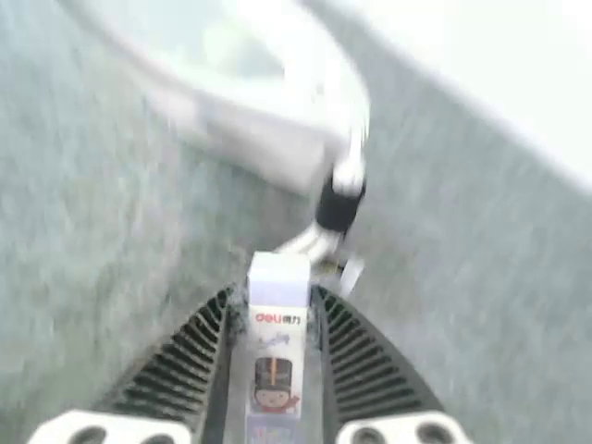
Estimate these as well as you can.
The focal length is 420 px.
**Question:** Which has the lower depth value, the point at (65, 390) or the point at (446, 104)?
**Answer:** the point at (65, 390)

**Question:** Find the real distance, not the image one, between the point at (65, 388) and the point at (65, 390). Report lengths in cm.
**Answer:** 0.1cm

**Question:** What distance separates the point at (65, 388) from the camera? Report lengths in cm.
**Answer:** 24.3cm

